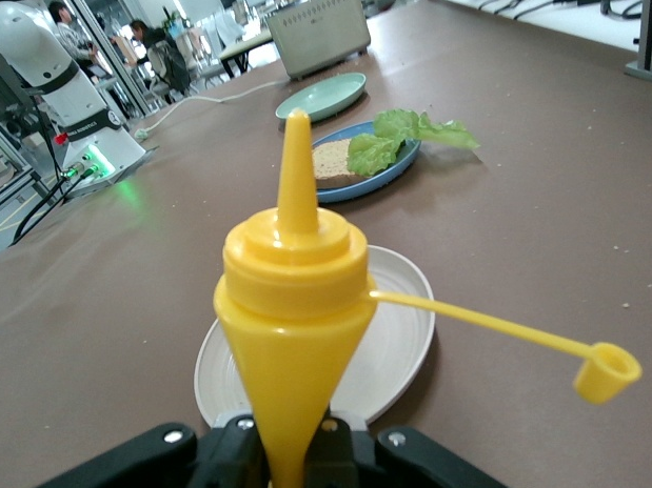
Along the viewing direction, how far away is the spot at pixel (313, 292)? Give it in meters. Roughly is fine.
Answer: About 0.09 meters
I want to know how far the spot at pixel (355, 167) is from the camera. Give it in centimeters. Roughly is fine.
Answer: About 52 centimeters
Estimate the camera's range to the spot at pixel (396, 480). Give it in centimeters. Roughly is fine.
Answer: About 10 centimeters
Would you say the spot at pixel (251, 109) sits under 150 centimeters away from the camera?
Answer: Yes
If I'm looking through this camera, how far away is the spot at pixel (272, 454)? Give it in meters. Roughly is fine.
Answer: About 0.11 meters
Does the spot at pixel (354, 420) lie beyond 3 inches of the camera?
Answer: Yes
